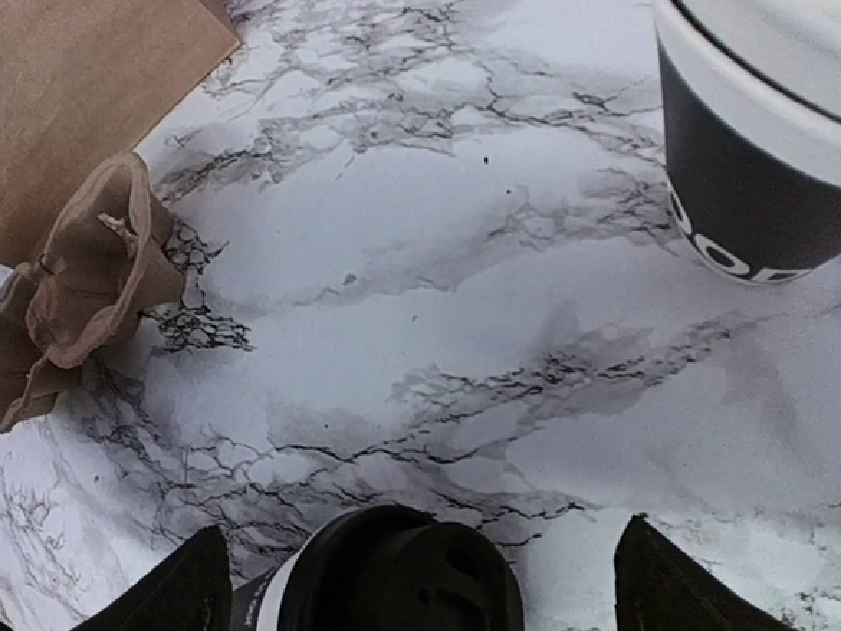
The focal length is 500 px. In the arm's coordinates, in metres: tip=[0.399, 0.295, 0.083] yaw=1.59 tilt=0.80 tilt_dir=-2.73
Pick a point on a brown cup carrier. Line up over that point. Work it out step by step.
Brown cup carrier: pixel (102, 269)
Spot straight below the gripper: (499, 512)
Error right in the image ≈ -0.228 m
Error up in the image ≈ 0.118 m
Image right, in the arm's axes = (cos(yaw), sin(yaw)) = (cos(1.59), sin(1.59)) = (-0.019, 1.000)
Image up, in the arm's axes = (-sin(yaw), cos(yaw)) = (-1.000, -0.019)
Move = error right × image right + error up × image up = -0.228 × (-0.019, 1.000) + 0.118 × (-1.000, -0.019) = (-0.114, -0.230) m
New position = tip + move = (0.399, 0.295) + (-0.114, -0.230) = (0.285, 0.065) m
Distance to move = √((-0.114)² + (-0.230)²) = 0.257 m
Lined up to begin with (within 0.02 m)? 0.257 ≥ 0.02, so no
